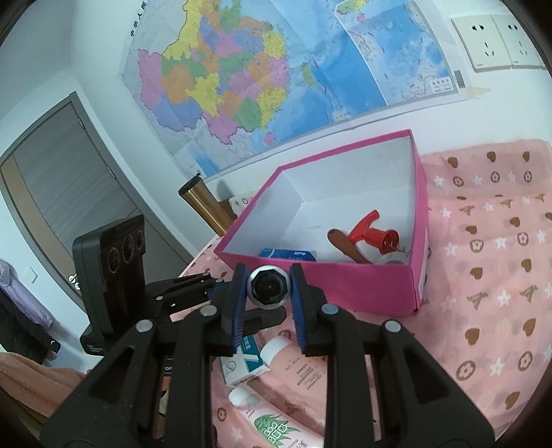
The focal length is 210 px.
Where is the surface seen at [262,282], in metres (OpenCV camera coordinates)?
(-0.004, 0.035, 0.111)

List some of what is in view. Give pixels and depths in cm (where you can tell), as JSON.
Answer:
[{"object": "gold cylinder", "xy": [207, 206], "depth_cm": 57.6}, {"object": "blue-and-white carton", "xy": [241, 365], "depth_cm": 22.2}, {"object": "green-printed tube", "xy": [273, 420]}, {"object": "box", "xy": [345, 286], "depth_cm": 18.6}, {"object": "pink tube", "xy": [296, 365], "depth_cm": 18.8}]

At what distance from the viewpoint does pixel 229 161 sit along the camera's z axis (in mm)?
583

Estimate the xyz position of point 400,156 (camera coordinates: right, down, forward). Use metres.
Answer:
(0.209, -0.099, 0.286)

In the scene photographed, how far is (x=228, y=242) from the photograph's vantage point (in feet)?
1.137

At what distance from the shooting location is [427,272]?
0.619 feet

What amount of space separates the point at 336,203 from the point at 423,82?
284mm

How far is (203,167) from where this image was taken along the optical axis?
67.9cm

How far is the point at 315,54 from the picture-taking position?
10.59 inches

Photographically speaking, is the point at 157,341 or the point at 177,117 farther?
the point at 177,117

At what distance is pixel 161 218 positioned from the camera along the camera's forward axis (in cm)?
131.0

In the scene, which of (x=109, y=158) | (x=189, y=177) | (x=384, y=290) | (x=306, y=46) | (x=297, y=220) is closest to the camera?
(x=384, y=290)

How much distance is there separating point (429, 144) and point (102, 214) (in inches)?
60.69

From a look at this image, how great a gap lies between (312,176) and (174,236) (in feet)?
4.074

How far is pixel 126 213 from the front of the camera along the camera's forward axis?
3.820 ft

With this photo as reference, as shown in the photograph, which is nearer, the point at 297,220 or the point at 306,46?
the point at 306,46

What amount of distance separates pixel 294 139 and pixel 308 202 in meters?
0.141

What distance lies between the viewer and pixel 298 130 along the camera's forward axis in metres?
0.400
